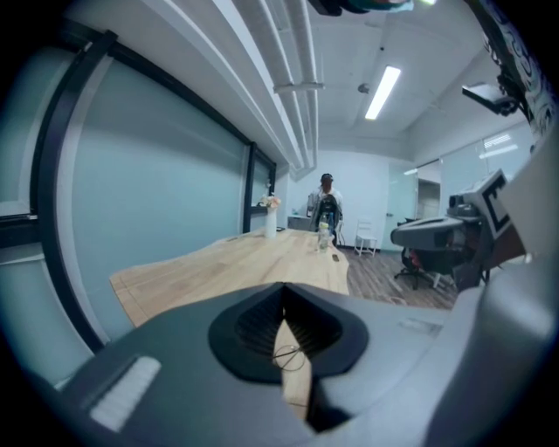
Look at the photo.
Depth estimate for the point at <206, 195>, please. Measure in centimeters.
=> It's about 110.6 centimeters away.
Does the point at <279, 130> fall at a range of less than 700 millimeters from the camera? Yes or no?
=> no
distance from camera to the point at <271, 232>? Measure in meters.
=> Approximately 1.046 meters.
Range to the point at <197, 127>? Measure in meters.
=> Looks like 0.852 meters.
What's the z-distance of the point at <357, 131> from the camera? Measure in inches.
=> Looks like 121.3 inches.
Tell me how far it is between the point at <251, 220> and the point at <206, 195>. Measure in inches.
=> It comes to 39.7 inches.
